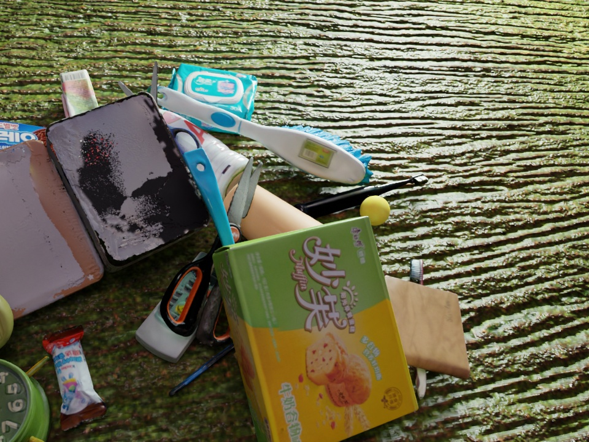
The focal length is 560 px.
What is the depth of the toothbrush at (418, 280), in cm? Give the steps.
Edges: (416, 259), (419, 399)
Real size across the view ~ 16.9 cm
Apparent size = sqrt((419 - 416)**2 + (399 - 259)**2) = 140 px
Depth = focal length * real size / apparent size = 560 * 16.9 / 140 = 67.6 cm
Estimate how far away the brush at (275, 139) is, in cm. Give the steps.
Edges: (157, 88), (371, 173)
Real size across the view ~ 31.4 cm
Apparent size = sqrt((371 - 157)**2 + (173 - 88)**2) = 230 px
Depth = focal length * real size / apparent size = 560 * 31.4 / 230 = 76.5 cm
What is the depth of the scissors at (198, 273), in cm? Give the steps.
Edges: (250, 158), (172, 331)
Real size across the view ~ 21.3 cm
Apparent size = sqrt((250 - 172)**2 + (331 - 158)**2) = 190 px
Depth = focal length * real size / apparent size = 560 * 21.3 / 190 = 62.8 cm
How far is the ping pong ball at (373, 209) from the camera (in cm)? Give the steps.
Edges: (359, 210), (390, 210)
Real size across the view ~ 4.1 cm
Apparent size = 390 - 359 = 31 px
Depth = focal length * real size / apparent size = 560 * 4.1 / 31 = 74.1 cm
